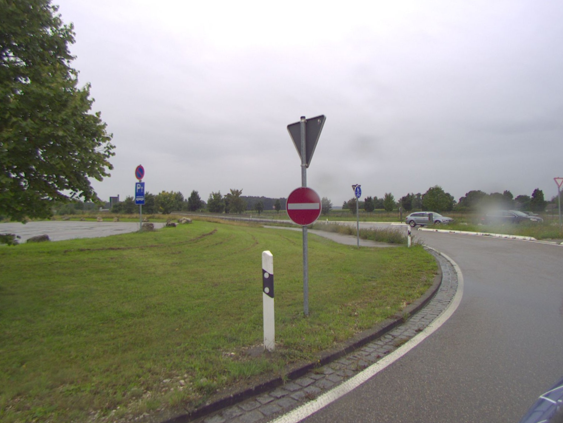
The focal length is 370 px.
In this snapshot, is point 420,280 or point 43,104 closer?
point 43,104

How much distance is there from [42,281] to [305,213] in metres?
5.25

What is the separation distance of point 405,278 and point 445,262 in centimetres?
439

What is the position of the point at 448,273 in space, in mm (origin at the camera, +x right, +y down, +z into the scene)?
(4629, 1649, 10870)

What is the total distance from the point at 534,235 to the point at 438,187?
3326 cm

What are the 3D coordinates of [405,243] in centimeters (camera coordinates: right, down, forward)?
(610, 153, 1920)

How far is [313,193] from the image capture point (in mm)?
5878

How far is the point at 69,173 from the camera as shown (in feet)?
21.0

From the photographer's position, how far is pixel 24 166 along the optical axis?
5.75m

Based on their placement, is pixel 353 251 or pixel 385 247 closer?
pixel 353 251

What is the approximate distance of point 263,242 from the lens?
17051mm

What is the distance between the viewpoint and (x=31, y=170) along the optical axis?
200 inches

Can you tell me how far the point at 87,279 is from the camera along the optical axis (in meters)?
7.39

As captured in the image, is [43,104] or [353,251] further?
[353,251]

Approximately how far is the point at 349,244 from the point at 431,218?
1774 centimetres

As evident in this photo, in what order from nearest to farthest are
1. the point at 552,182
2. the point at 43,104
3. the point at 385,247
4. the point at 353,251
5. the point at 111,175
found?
the point at 43,104 < the point at 111,175 < the point at 353,251 < the point at 385,247 < the point at 552,182

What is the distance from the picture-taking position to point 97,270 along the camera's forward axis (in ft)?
27.3

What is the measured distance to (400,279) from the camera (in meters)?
9.53

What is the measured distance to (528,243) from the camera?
60.9ft

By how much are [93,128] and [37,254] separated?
14.3 ft

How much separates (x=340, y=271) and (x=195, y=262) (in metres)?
4.09

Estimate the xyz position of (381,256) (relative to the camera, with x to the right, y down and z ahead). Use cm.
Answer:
(370, 163, 1430)

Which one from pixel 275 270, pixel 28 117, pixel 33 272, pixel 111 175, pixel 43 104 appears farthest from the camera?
pixel 275 270
